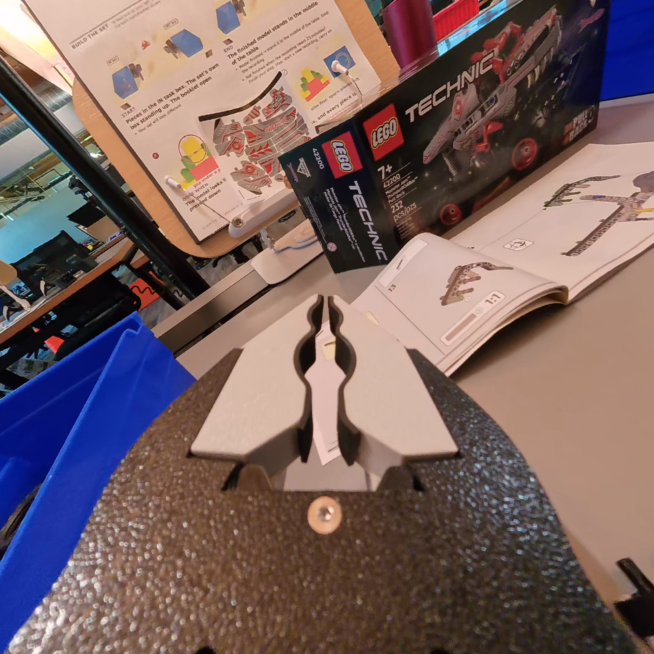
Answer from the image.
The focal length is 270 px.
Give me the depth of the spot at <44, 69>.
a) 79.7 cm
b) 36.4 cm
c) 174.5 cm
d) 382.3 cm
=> d)
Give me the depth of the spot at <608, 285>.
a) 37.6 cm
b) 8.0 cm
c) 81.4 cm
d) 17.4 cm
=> d)
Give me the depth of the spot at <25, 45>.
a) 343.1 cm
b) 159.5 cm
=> a)
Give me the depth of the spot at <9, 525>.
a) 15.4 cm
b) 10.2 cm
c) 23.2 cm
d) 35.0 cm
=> c)
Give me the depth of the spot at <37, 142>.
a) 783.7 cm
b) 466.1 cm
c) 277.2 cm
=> b)
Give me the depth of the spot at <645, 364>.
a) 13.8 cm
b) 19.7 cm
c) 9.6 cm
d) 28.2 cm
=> a)
